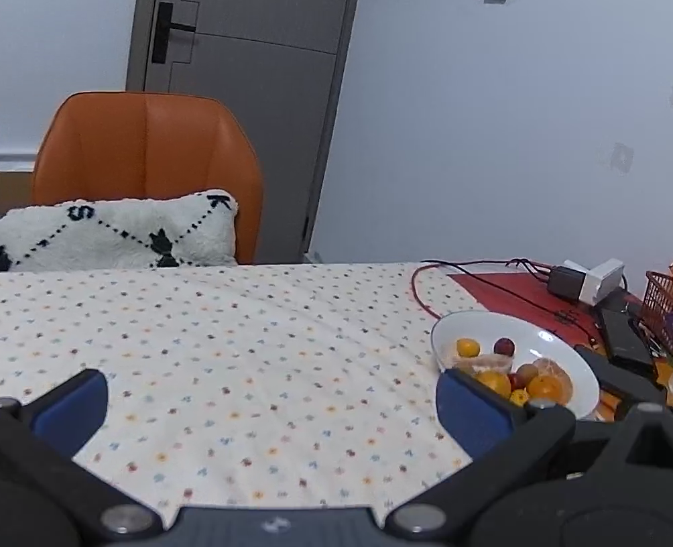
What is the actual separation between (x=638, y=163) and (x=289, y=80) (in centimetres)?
143.9

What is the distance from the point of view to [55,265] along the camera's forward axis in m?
0.736

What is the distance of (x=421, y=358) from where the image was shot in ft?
1.816

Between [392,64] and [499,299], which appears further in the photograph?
[392,64]

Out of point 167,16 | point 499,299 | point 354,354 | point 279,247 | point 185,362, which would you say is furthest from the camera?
point 279,247

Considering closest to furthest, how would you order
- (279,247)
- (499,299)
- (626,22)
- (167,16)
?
(499,299) → (626,22) → (167,16) → (279,247)

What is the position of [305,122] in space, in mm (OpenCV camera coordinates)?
(-125, -643, 2060)

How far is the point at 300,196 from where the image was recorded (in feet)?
7.271

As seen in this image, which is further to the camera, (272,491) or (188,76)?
(188,76)

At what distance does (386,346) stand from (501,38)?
3.552ft

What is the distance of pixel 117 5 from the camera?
1.501 metres

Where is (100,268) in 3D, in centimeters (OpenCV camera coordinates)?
(-40.7, -0.7, 79.6)

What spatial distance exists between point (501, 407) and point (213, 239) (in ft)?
2.909

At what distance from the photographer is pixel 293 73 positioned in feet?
6.340

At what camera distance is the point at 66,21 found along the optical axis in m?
1.439

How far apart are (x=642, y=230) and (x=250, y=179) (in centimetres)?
85.3

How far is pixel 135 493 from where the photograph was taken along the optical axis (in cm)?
30.6

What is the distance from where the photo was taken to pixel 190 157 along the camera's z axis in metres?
0.991

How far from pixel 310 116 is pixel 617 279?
153.6 centimetres

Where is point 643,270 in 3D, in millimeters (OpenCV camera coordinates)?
(666, 0, 929)

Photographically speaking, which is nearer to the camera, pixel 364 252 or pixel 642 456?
pixel 642 456

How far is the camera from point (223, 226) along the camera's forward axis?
964 mm

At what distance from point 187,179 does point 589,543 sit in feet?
3.389
